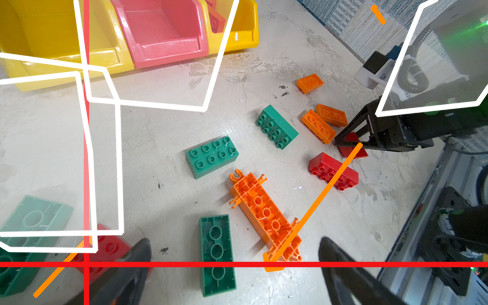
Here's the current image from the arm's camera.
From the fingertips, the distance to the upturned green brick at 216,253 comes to four inches.
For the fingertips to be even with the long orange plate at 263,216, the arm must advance three inches.
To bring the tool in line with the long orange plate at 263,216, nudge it right.
